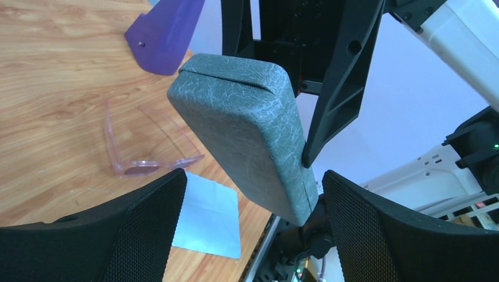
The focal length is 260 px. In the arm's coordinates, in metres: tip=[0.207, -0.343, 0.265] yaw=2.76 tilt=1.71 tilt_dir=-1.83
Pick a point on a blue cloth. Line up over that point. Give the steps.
Blue cloth: pixel (206, 232)
Going straight down, the gripper lands at: (252, 175)
Offset right in the picture ≈ 0.110 m, ignoring height (the point only appears left of the landing spot because of the viewpoint)
Offset up in the picture ≈ 0.120 m, ignoring height (the point only appears below the landing spot because of the viewpoint)
Picture right, in the arm's axes = (cos(yaw), sin(yaw)) = (cos(2.76), sin(2.76)) = (-0.928, 0.372)
Picture up, in the arm's axes = (-sin(yaw), cos(yaw)) = (-0.372, -0.928)
Move = offset right × picture right + offset up × picture up = 0.110 × (-0.928, 0.372) + 0.120 × (-0.372, -0.928) = (-0.147, -0.070) m
Target = tip + move = (0.207, -0.343) + (-0.147, -0.070) = (0.060, -0.413) m
Length of the move = √((-0.147)² + (-0.070)²) = 0.163 m
Lined up already (within 0.02 m)? 0.163 ≥ 0.02, so no
